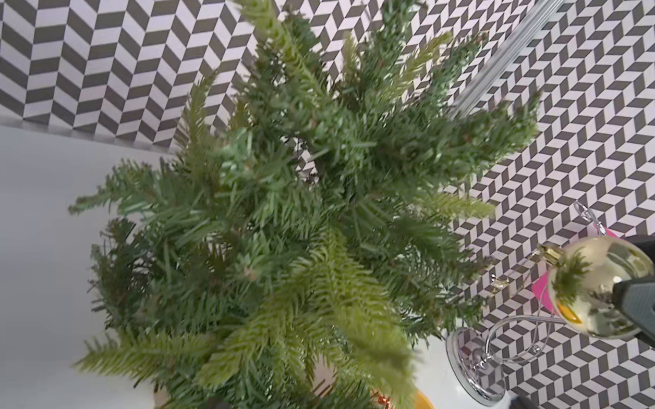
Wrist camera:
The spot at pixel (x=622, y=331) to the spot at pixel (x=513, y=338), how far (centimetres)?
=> approximately 65.3 centimetres
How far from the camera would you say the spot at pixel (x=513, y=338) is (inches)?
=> approximately 29.6 inches
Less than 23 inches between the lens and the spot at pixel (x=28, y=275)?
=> yes
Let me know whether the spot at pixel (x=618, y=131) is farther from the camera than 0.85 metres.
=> no
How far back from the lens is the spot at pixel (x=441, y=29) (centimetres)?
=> approximately 64.8 centimetres
